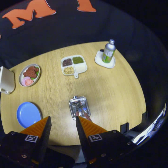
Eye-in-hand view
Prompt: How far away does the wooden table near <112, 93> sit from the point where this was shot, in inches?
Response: It's about 15.8 in away.

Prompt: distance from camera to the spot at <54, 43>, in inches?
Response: Looks like 20.8 in.

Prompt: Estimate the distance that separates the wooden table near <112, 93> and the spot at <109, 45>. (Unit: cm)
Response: They're about 28.5 cm apart.

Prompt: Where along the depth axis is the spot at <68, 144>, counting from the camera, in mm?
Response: The spot at <68, 144> sits about 286 mm away.

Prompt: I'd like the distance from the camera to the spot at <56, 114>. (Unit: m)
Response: 0.363 m from the camera.

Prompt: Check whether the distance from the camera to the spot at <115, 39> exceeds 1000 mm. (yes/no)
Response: No.

